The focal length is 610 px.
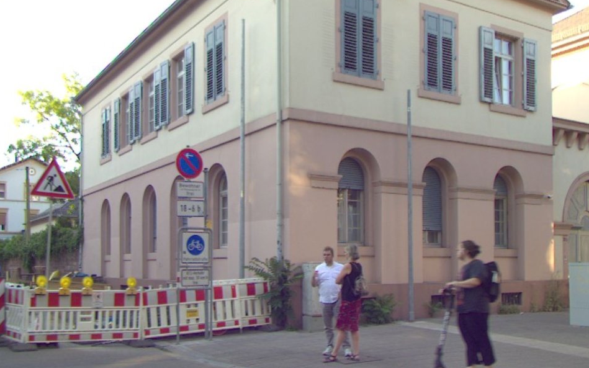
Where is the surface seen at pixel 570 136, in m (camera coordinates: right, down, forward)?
(8.59, -1.39, 20.12)

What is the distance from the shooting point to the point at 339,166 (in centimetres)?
1475

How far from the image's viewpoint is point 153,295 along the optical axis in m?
11.7

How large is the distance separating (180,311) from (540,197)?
454 inches

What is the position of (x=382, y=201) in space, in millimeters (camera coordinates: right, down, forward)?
(2071, 414, 14838)

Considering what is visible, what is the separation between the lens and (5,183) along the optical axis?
67.6 metres

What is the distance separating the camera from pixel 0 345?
32.9 ft

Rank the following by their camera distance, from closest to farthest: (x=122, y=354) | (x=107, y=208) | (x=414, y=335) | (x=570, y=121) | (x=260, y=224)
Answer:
(x=122, y=354) → (x=414, y=335) → (x=260, y=224) → (x=570, y=121) → (x=107, y=208)

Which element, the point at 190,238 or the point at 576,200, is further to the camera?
the point at 576,200

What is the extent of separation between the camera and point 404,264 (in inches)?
587

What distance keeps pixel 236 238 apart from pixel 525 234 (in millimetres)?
8640

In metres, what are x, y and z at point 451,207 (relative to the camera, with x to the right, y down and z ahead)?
(4.05, 0.61, 16.29)

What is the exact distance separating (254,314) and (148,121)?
34.4 feet

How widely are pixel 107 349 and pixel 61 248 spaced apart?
2127 centimetres

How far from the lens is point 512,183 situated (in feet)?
59.1

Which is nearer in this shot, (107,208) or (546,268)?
(546,268)

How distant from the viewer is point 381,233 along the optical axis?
48.4ft

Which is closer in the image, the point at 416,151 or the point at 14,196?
the point at 416,151

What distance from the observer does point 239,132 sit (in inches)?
579

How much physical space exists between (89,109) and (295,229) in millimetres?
16373

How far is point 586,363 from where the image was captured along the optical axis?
897 cm

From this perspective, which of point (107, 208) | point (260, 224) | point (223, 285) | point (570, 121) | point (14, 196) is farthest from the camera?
point (14, 196)

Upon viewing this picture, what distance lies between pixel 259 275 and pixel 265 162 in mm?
2586
